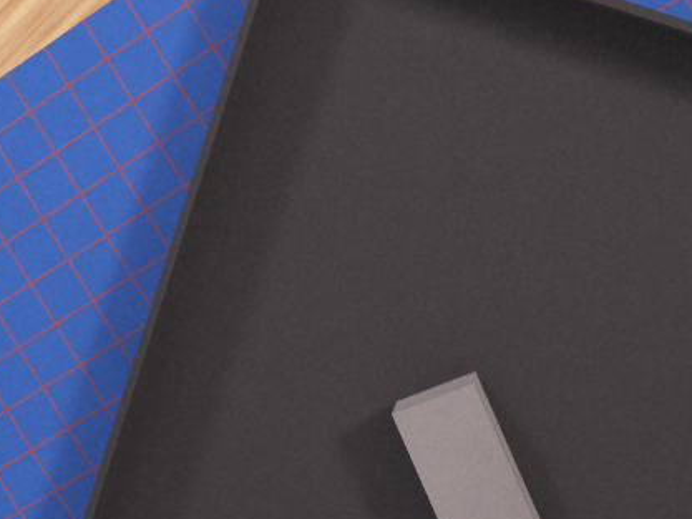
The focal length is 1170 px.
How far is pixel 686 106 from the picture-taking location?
33.3cm

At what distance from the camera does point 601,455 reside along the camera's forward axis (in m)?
0.35

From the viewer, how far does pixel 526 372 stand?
1.156ft

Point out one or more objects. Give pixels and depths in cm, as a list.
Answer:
- tray [501,247]: 34.7 cm
- block [468,473]: 34.6 cm

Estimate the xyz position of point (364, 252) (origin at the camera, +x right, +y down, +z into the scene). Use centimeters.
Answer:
(0.5, -0.2, 35.4)

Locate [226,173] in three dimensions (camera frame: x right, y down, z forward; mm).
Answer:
(-37, -27, 356)

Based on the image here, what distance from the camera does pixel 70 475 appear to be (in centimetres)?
38.4

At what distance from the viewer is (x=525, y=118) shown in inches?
13.40

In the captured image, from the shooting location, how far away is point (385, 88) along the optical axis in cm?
34.5

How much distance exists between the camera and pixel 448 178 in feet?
1.14

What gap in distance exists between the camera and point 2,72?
0.37 metres
